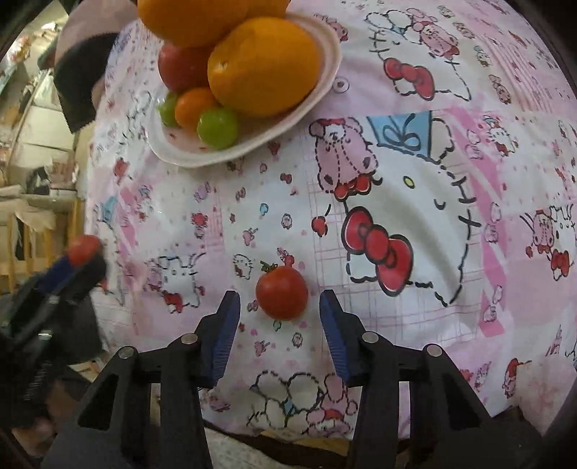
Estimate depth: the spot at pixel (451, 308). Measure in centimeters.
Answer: roughly 10.7 cm
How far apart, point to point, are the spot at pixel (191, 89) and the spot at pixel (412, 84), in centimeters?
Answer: roughly 18.0 cm
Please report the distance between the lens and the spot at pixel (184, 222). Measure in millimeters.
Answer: roughly 182 mm
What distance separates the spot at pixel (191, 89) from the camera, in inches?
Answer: roughly 5.7 in
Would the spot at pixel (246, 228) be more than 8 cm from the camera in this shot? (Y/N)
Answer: Y
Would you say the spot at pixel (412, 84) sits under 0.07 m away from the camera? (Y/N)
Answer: N
